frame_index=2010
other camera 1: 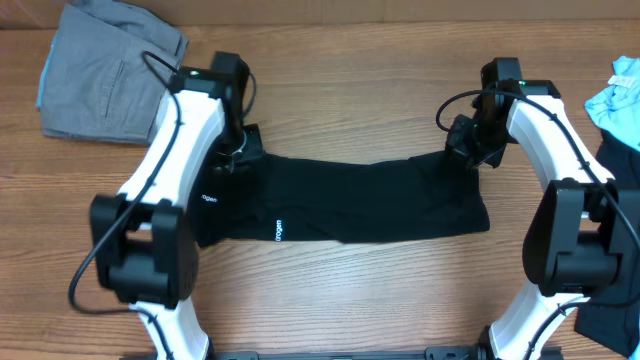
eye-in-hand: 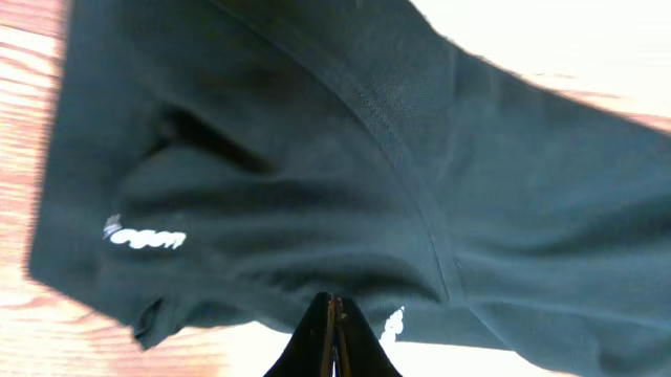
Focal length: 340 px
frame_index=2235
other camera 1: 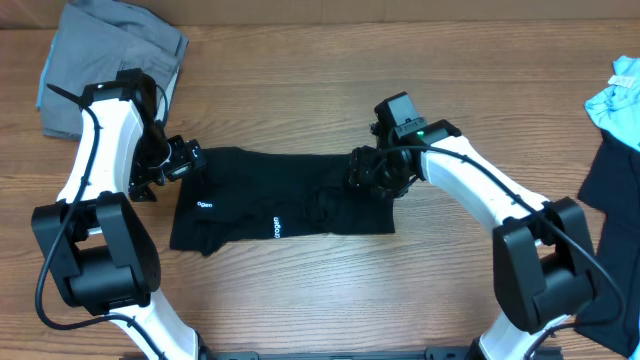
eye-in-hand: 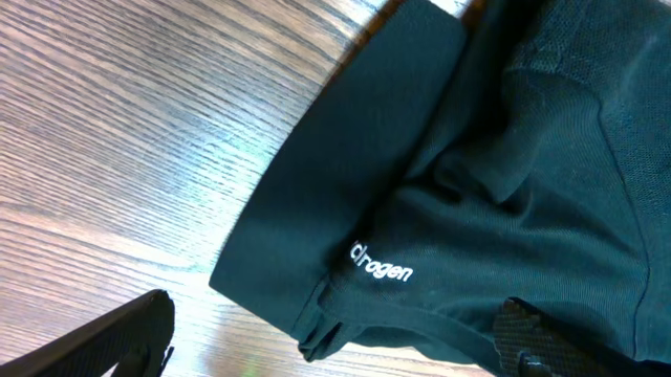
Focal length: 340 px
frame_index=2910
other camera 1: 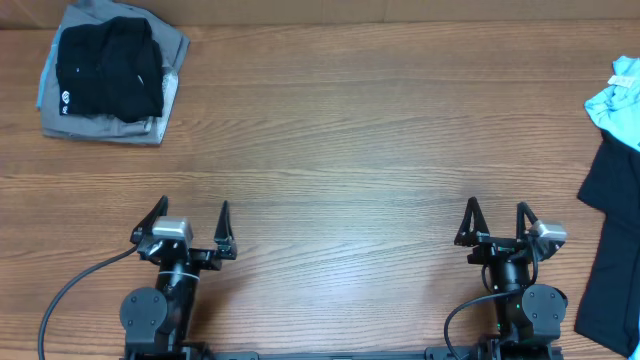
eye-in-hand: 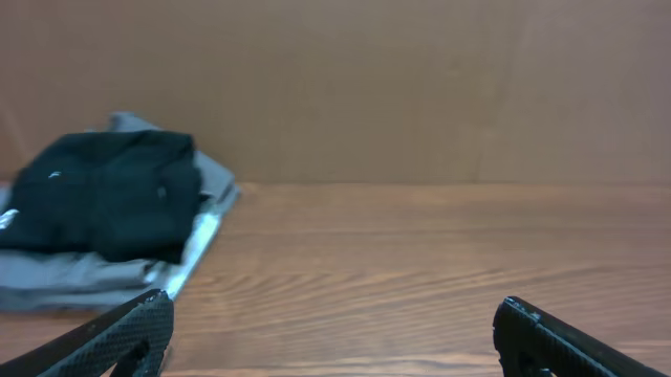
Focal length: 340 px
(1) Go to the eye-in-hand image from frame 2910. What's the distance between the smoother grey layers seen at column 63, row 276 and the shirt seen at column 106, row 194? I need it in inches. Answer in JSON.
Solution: {"result_in": 3.7}
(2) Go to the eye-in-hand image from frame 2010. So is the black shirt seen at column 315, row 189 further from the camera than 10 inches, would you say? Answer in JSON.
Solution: {"result": false}
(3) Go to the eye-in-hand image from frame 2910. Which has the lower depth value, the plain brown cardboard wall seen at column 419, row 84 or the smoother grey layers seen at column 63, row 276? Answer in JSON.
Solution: {"result": "smoother grey layers"}
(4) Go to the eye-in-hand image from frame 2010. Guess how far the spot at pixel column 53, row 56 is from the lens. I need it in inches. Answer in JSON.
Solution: {"result_in": 5.8}
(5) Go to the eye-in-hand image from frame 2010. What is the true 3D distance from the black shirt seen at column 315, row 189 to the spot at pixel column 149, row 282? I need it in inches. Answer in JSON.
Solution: {"result_in": 4.8}
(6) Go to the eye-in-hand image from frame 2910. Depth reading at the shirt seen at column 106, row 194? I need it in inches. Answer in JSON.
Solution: {"result_in": 14.8}
